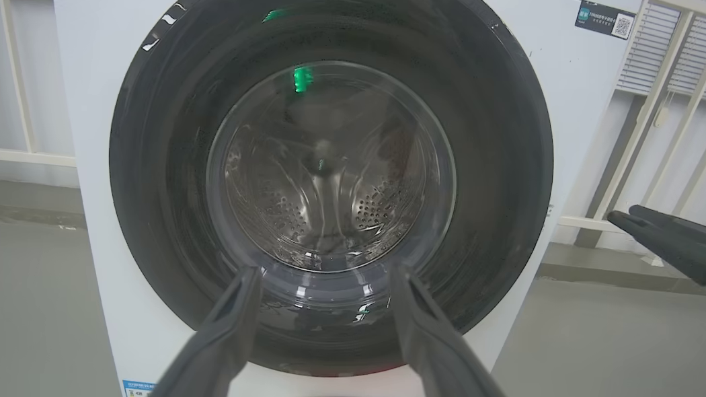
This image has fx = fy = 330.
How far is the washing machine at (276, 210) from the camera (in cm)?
40.5
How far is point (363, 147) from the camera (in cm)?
39.4
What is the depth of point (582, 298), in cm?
117.0
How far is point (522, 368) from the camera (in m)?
0.812
